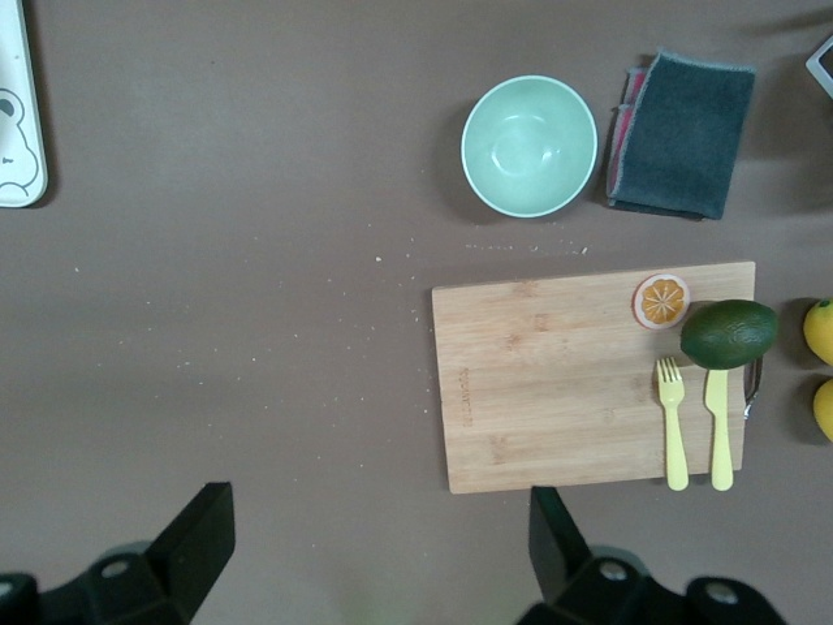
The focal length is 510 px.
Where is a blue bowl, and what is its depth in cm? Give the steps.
Location: (530, 143)
Edges: (529, 76), (529, 216)
Size in the image = 216 − 76 = 140 px
True size ≈ 12.0 cm
Depth = focal length × true size / size in the image = 510 × 12.0 / 140 = 43.7 cm
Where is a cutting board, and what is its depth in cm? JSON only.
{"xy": [544, 361], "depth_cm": 52.9}
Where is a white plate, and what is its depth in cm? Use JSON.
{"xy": [21, 142], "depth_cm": 49.5}
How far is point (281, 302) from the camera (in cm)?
53.4
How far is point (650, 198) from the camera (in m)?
0.478
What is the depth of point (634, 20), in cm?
46.6
